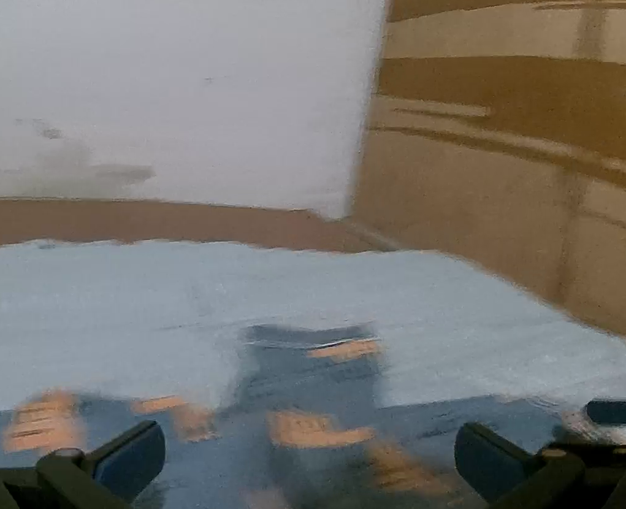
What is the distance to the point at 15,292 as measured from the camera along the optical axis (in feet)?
1.45

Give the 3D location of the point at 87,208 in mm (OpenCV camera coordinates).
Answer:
(-632, -147, 1171)

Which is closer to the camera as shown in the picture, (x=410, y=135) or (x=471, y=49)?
(x=471, y=49)

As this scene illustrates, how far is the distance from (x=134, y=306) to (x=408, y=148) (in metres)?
1.17

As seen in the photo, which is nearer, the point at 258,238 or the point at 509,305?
the point at 509,305

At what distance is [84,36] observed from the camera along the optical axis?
3.908 feet

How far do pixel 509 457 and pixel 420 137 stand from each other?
138.9 cm

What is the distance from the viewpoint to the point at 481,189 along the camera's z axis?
1.16 metres

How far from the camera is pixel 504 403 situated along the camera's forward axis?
0.34 metres

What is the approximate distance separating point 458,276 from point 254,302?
43.8 cm

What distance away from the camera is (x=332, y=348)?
1.440 ft

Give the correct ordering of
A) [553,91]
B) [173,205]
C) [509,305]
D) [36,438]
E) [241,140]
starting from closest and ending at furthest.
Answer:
[36,438], [509,305], [553,91], [173,205], [241,140]

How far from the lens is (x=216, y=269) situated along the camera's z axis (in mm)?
613

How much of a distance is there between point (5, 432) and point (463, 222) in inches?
46.56

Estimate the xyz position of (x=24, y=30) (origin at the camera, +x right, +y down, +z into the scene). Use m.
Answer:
(-0.892, -0.743, 1.091)

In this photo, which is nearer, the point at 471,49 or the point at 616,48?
the point at 616,48

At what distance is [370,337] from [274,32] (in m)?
1.31

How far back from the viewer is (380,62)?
1.60 meters

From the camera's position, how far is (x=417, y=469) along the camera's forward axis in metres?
0.26

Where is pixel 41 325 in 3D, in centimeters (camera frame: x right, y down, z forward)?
(-26.6, 6.2, 38.4)

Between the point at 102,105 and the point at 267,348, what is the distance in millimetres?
1211

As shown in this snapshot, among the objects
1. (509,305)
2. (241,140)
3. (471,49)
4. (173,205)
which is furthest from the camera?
(241,140)

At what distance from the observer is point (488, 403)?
0.34 meters
